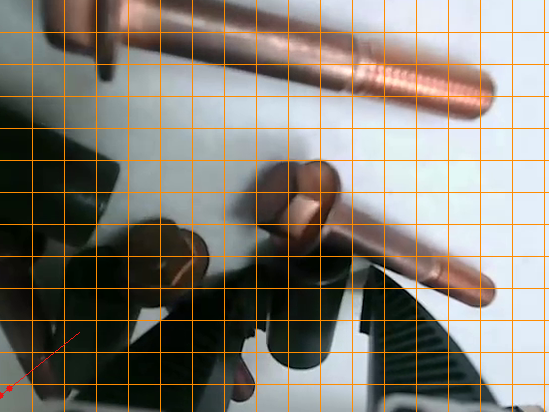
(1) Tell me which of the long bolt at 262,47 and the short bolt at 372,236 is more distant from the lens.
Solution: The short bolt lies farther out.
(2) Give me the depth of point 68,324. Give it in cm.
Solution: Depth: 10.5 cm.
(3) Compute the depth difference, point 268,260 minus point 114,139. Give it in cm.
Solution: Looks like 2.3 cm.
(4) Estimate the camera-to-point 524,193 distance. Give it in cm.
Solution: It's about 10.8 cm away.
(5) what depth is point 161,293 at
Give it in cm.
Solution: 9.6 cm or so.
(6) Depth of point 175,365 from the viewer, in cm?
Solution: 9.4 cm from the camera.
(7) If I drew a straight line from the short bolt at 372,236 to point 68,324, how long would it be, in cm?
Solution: Close to 7.2 cm.
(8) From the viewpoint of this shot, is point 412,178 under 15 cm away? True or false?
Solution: True
